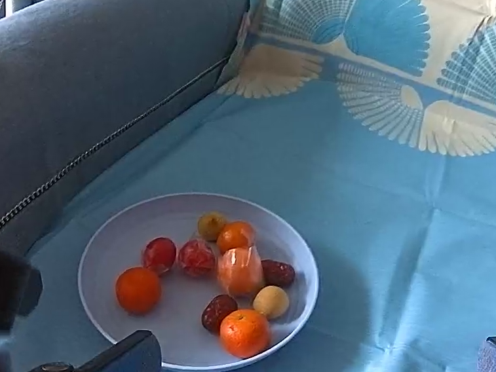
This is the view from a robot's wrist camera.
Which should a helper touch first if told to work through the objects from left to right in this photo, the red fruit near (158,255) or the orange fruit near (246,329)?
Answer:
the red fruit
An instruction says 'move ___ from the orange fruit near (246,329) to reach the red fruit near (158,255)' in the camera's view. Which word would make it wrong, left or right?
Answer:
right
